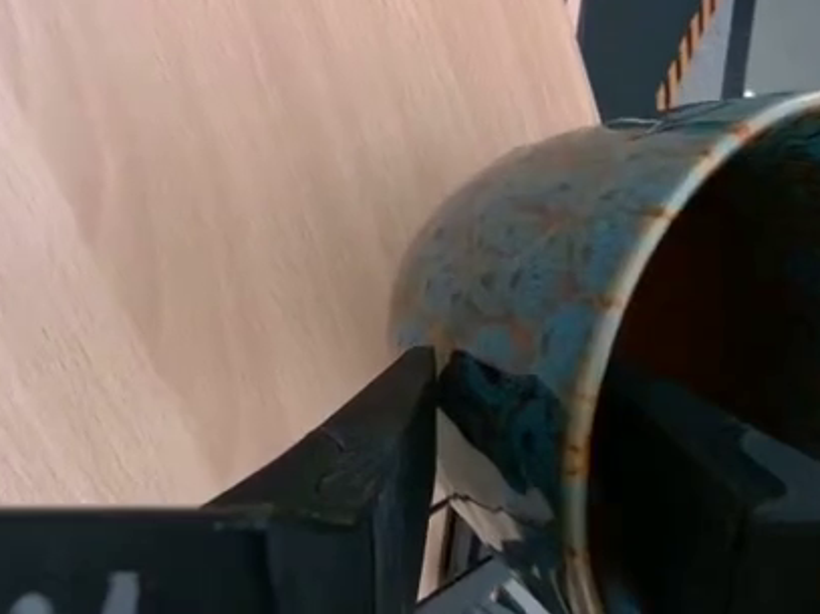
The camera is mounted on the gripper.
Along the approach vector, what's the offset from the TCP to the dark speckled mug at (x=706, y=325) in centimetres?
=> 3.6 centimetres
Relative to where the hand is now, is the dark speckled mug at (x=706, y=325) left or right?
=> right
